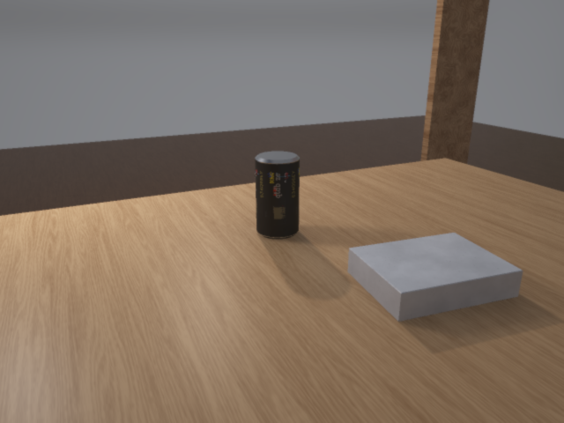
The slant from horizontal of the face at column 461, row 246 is 0 deg.
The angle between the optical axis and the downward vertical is 70 deg.
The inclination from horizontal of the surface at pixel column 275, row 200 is 90 deg.
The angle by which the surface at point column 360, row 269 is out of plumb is 0 deg.
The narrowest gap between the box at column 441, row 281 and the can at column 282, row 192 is 13.1 cm.
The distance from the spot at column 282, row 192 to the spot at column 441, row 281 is 26.1 cm.
